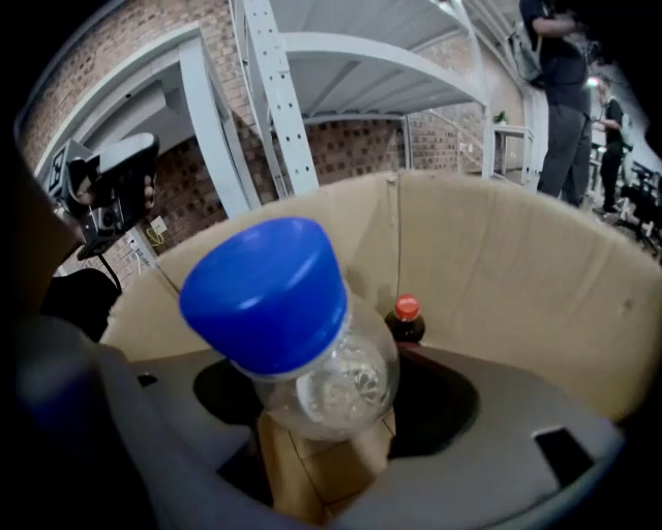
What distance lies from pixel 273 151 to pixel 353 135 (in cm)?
50.2

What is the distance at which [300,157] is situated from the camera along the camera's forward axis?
0.256 m

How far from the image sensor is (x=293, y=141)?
0.237 m

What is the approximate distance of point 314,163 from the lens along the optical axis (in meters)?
0.838

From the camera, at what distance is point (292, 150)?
244 mm

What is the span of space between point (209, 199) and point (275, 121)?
0.824 metres

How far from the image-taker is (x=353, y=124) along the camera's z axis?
778 mm

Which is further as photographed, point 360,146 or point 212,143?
point 360,146

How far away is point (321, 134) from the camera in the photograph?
0.760 meters

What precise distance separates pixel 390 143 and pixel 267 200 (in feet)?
3.029

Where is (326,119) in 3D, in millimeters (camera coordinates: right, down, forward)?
(-30, -787, 692)

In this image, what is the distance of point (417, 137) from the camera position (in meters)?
0.942

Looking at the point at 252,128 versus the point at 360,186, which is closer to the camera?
the point at 360,186

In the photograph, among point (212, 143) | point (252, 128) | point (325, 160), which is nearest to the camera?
point (212, 143)

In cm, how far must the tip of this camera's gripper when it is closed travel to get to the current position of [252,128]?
100.4

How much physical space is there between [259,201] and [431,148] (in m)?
1.441

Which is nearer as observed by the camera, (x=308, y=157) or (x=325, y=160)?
(x=308, y=157)

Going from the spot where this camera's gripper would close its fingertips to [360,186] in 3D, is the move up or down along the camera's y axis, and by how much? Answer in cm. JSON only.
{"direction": "up", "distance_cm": 15.1}

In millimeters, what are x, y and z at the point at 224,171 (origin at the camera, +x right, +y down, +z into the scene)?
(-232, -195, 273)

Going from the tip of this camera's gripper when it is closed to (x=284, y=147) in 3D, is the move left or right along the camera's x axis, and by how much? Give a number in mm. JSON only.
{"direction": "left", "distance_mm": 77}

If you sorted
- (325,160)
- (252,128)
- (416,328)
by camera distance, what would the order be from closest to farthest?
(416,328) → (252,128) → (325,160)

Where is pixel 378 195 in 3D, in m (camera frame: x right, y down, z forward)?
(0.066, -0.094, 0.207)

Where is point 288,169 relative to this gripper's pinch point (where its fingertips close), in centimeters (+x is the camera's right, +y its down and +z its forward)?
(-7.4, -22.5, 15.5)

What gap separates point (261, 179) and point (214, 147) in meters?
0.612

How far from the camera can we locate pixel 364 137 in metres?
0.839

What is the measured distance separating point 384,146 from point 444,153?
0.760 meters

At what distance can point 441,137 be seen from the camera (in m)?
1.013
